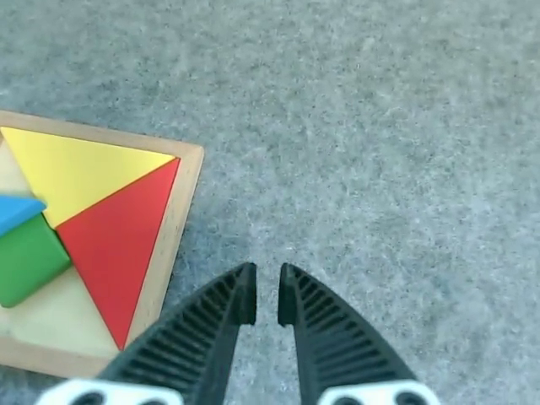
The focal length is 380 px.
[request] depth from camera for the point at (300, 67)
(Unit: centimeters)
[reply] Roughly 23.0 cm
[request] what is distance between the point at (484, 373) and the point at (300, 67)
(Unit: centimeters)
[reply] Roughly 18.8 cm
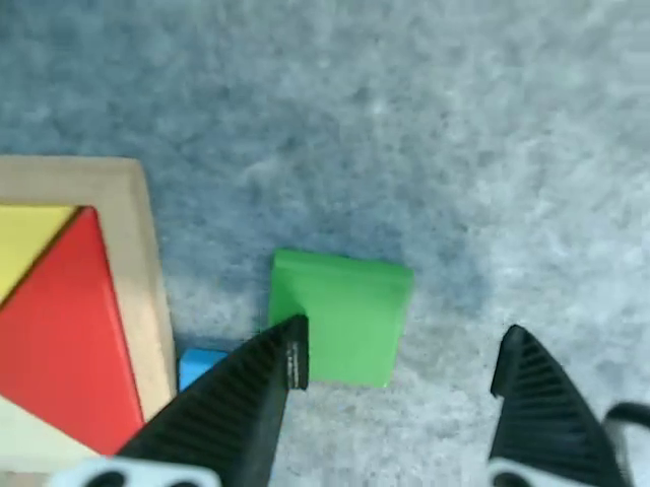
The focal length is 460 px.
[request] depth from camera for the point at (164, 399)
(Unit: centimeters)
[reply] Roughly 13.3 cm
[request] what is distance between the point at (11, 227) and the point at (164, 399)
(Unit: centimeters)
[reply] Roughly 6.1 cm
